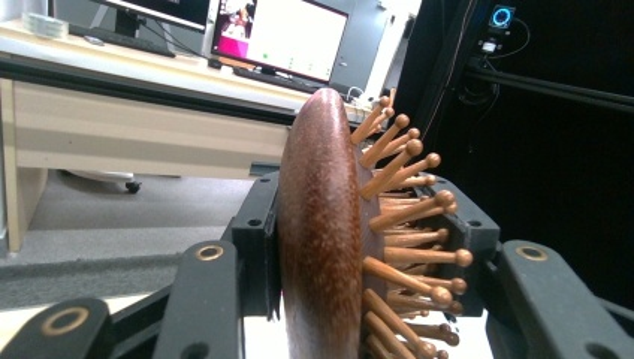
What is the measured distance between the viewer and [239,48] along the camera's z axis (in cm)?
150.3

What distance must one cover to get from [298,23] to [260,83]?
0.383 metres

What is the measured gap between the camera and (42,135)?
3.383 ft

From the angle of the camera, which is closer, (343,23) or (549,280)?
(549,280)

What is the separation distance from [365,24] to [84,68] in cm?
435.1

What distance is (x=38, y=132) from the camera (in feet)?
3.356

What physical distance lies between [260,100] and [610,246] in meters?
1.253

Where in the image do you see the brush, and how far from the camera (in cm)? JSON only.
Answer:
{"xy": [322, 225], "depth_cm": 6.6}

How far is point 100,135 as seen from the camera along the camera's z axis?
43.50 inches

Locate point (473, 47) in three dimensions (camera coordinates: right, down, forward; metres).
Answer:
(0.593, -0.506, 1.231)

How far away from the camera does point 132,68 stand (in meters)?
1.008

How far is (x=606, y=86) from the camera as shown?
95.4 centimetres

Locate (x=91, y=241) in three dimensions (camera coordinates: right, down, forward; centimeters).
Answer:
(-88.3, 24.2, 125.8)

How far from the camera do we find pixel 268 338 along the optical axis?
335 millimetres

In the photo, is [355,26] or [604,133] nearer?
[604,133]

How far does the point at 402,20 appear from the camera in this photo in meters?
4.753

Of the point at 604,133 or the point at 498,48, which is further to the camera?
the point at 498,48

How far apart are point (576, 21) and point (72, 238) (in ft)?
6.347
